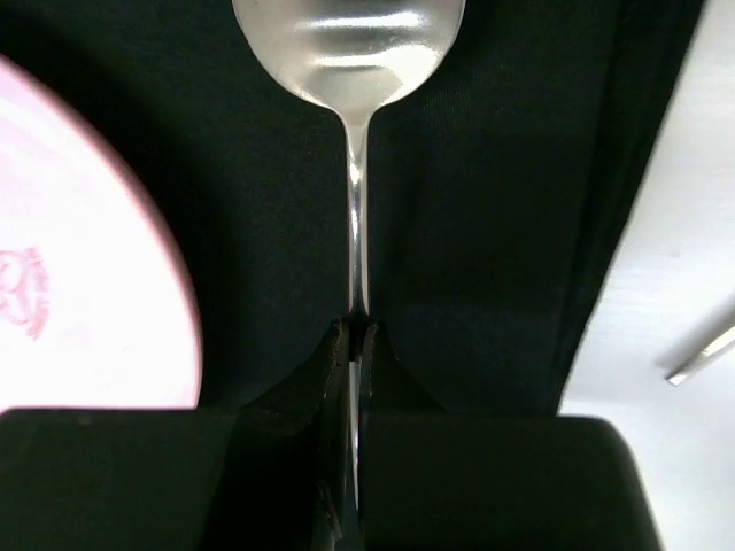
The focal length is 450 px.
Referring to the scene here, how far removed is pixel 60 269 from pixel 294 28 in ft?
0.440

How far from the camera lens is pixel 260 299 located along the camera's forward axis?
171 mm

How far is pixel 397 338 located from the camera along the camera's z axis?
173mm

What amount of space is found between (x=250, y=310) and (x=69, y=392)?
100 millimetres

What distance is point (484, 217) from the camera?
5.85 inches

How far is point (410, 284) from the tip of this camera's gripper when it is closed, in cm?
2.7

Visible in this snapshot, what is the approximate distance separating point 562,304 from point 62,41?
0.602 ft

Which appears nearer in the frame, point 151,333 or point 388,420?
point 388,420

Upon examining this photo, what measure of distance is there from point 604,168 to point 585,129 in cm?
1.4

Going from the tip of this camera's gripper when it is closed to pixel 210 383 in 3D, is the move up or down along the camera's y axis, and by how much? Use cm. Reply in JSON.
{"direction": "down", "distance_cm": 2.9}

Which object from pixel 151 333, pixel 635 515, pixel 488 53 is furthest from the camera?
pixel 151 333

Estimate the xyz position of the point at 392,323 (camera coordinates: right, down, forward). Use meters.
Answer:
(0.005, 0.019, 0.170)

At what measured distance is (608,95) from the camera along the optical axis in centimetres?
12.9

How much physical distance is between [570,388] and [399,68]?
5.58 inches

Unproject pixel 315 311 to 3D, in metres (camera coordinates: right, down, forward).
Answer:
(-0.024, 0.015, 0.171)

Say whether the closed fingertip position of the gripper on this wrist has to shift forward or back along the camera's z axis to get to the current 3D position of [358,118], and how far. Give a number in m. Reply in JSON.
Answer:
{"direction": "back", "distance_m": 0.031}

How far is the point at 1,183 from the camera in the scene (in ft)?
0.514

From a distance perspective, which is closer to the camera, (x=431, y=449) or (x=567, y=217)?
(x=431, y=449)

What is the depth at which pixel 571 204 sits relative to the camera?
5.67 inches

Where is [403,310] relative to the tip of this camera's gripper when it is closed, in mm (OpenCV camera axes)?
(15, -5, 18)

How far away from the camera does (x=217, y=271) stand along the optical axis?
16.8 centimetres

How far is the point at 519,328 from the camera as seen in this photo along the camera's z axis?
0.544 ft

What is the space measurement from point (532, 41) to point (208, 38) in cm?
9.4

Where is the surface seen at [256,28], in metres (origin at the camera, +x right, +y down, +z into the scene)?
(-0.029, -0.058, 0.107)

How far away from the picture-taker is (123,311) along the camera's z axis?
0.177 meters

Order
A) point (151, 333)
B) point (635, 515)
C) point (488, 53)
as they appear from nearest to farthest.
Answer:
point (635, 515)
point (488, 53)
point (151, 333)
